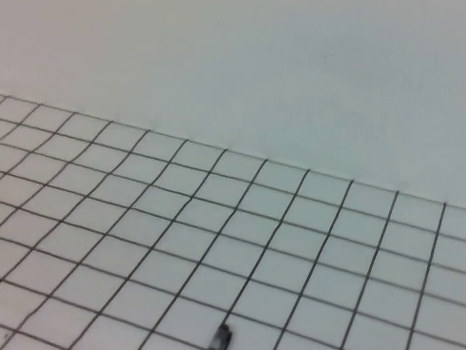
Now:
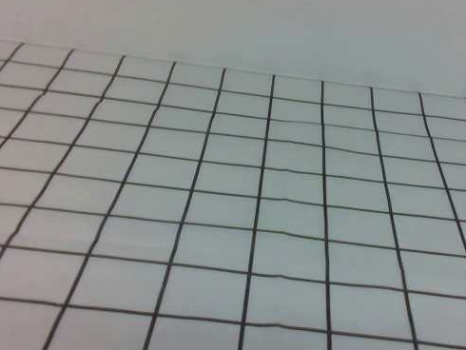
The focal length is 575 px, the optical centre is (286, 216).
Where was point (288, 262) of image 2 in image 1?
out of view
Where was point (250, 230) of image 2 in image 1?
out of view
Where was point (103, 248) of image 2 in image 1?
out of view
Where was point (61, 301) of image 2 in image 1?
out of view
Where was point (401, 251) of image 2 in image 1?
out of view
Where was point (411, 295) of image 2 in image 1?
out of view
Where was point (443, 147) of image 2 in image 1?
out of view
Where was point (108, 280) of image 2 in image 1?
out of view
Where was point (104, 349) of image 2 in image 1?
out of view
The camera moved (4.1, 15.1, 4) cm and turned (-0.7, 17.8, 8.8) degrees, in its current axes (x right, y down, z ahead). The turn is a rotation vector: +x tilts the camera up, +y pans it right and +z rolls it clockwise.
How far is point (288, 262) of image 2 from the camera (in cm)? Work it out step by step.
Match in image 1: out of view, so can't triangulate
Estimated depth: about 42.6 cm
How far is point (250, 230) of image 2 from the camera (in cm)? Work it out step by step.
Match in image 1: out of view, so can't triangulate
Estimated depth: about 44.5 cm
